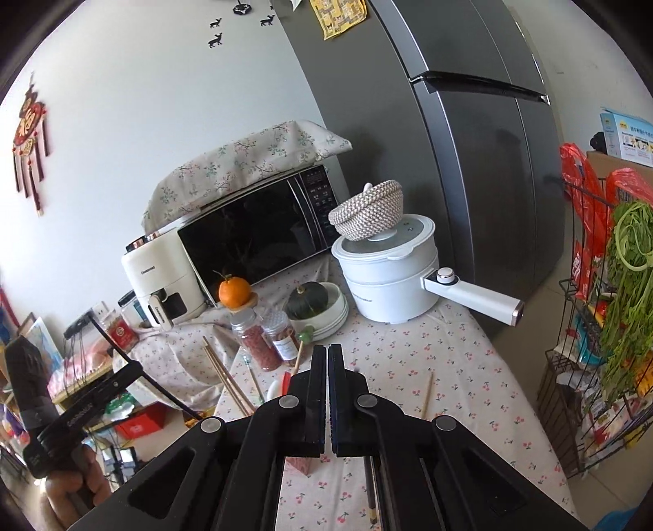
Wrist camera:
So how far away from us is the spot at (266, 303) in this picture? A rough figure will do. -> 29 in.
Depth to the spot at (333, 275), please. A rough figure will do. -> 32 in.
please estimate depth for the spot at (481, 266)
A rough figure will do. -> 22 in.
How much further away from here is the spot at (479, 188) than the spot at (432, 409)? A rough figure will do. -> 6 in.
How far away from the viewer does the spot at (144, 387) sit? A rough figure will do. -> 25 in.
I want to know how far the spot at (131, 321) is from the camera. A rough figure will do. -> 28 in.
